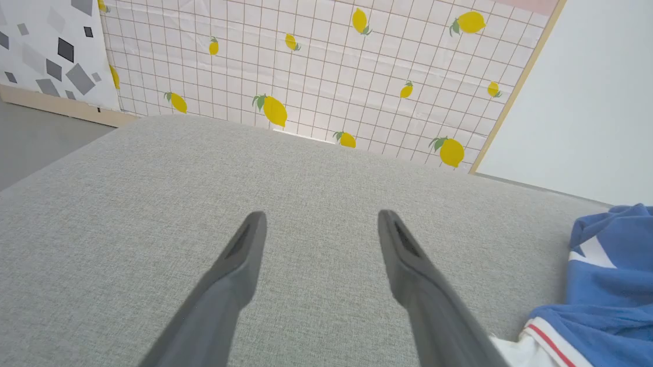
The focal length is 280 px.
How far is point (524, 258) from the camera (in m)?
0.266
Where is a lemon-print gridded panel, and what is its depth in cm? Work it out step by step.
Pixel: (311, 70)
Edge pixels: (120, 85), (520, 85)
Size in pixels = 520 - 120 = 400 px
Real size ≈ 123.3 cm
Depth = focal length · real size / size in pixels = 280 · 123.3 / 400 = 86.3 cm
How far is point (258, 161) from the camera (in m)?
0.337
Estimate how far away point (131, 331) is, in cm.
16.5
